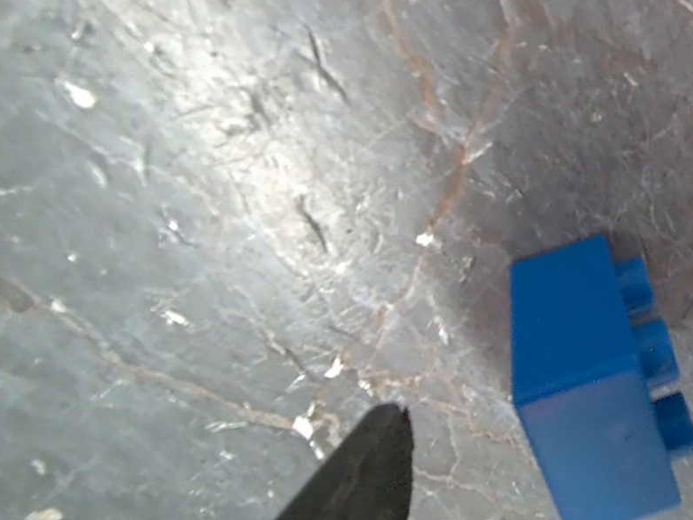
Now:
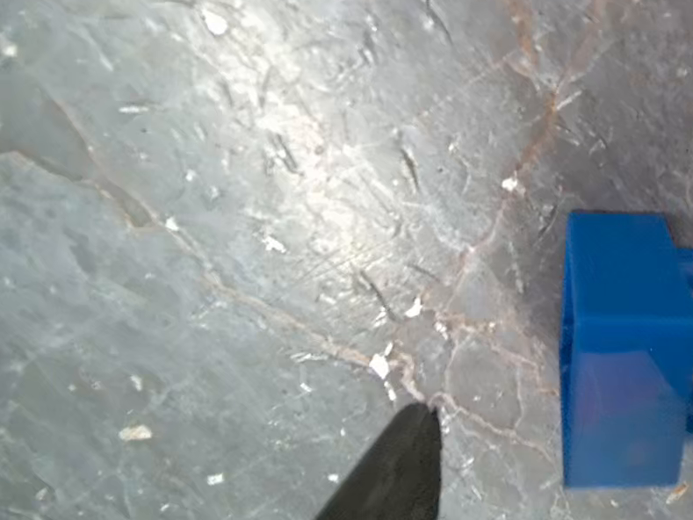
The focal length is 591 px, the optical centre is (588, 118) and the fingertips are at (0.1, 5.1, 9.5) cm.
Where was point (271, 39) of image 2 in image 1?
[147, 109]
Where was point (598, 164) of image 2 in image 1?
[516, 213]
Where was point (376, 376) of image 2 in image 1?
[300, 437]
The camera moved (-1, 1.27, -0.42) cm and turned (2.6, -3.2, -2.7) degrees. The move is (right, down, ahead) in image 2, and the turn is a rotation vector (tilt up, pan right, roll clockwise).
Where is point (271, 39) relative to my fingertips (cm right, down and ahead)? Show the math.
Same point in image 1: (147, 109)
Lens distortion: small
Corrected for the turn = (147, 109) rotated by (-2.6, 3.2, 2.7) degrees = (197, 116)
Parallax in y = 116 - 39 = 77 px
Pixels from centre = 116 - 118 = -2 px
Depth = (focal length * move down - pixels from centre * move ahead) / parallax = (591 * 1.27 - (-2) * (-0.42)) / 77 = (750.57 - 0.84) / 77 = 749.73 / 77 = 9.7 cm
Right of the camera = (x - centre x) * depth / focal length = (271 - 588) * 9.7 / 591 = -5.2 cm
Down from the camera = (y - centre y) * depth / focal length = (39 - 118) * 9.7 / 591 = -1.3 cm
Offset = (right, down, depth) - fingertips = (-5.2, -1.3, 9.7) - (0.1, 5.1, 9.5) = (-5.3, -6.4, 0.2) cm
Between the fingers? no
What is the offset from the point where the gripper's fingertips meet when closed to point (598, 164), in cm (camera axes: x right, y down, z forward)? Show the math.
Same point in image 1: (516, 213)
Lens distortion: small
Corrected for the turn = (516, 213) rotated by (-2.6, 3.2, 2.7) degrees = (544, 237)
Parallax in y = 237 - 164 = 73 px
Pixels from centre = 237 - 118 = 119 px
Depth = (focal length * move down - pixels from centre * move ahead) / parallax = (591 * 1.27 - 119 * (-0.42)) / 73 = (750.57 - (-49.98)) / 73 = 800.55 / 73 = 11.0 cm
Right of the camera = (x - centre x) * depth / focal length = (598 - 588) * 11.0 / 591 = 0.2 cm
Down from the camera = (y - centre y) * depth / focal length = (164 - 118) * 11.0 / 591 = 0.9 cm
Offset = (right, down, depth) - fingertips = (0.2, 0.9, 11.0) - (0.1, 5.1, 9.5) = (0.1, -4.2, 1.5) cm
Between the fingers? no
